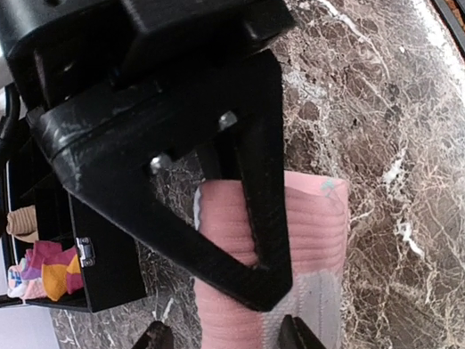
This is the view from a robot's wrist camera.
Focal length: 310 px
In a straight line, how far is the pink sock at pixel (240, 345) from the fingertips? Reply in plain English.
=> The distance from the fingertips to the pink sock at pixel (240, 345) is 0.006 metres.
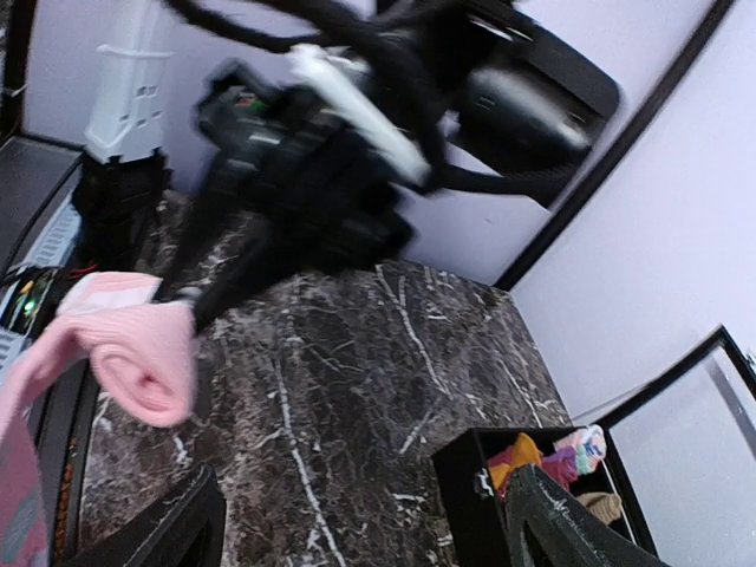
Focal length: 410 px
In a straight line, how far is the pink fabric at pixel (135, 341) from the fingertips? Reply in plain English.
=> The distance from the fingertips to the pink fabric at pixel (135, 341) is 0.077 metres.
